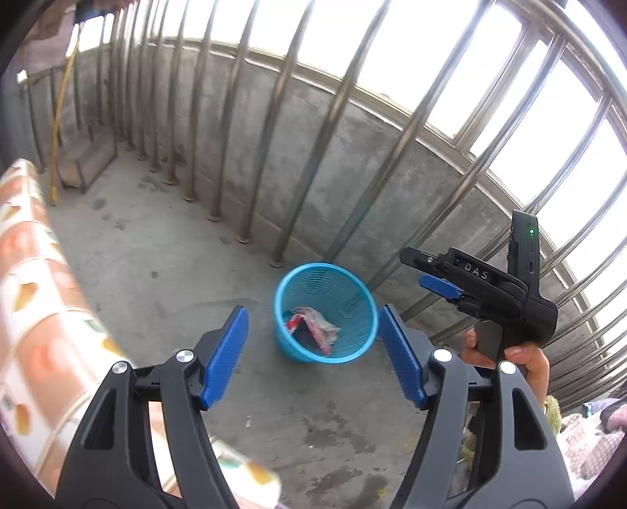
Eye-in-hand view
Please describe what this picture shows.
A wide-angle view shows a gripper with blue-padded fingers above a grey floor, with a blue basket holding some crumpled items, a row of metal bars along a wall, and a person's hand holding a black device on the right.

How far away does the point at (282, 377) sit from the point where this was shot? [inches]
23.2 inches.

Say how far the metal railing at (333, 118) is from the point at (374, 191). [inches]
6.9 inches.

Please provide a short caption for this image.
Gripper facing a blue basket beside metal bars

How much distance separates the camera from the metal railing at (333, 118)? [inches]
17.1 inches.

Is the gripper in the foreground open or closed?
It is open.

